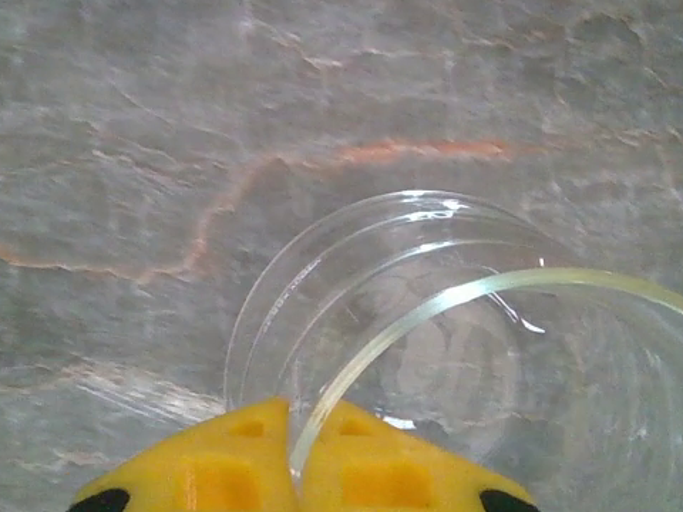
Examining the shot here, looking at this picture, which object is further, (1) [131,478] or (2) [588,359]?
(2) [588,359]

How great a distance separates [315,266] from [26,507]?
0.403ft

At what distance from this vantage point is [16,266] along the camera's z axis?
0.562ft

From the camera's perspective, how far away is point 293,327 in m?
0.17

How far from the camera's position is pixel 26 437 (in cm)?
17.6

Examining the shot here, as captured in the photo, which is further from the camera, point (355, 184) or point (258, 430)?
point (355, 184)

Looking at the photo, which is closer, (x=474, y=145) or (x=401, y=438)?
(x=401, y=438)

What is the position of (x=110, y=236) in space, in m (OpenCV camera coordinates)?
(-0.073, -0.006, 0.171)

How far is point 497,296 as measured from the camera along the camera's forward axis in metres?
0.17

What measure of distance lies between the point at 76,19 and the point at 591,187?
16.8 centimetres

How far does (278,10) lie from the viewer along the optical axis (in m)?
0.17

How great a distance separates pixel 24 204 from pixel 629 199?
0.19 meters

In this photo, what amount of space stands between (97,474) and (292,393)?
0.07 metres

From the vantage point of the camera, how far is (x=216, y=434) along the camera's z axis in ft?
0.26

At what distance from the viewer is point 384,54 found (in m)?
0.17

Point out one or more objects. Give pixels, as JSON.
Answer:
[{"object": "clear plastic dripper", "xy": [483, 353]}]

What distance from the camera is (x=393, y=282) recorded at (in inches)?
6.84

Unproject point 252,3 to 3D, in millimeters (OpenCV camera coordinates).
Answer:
(-28, -78, 166)
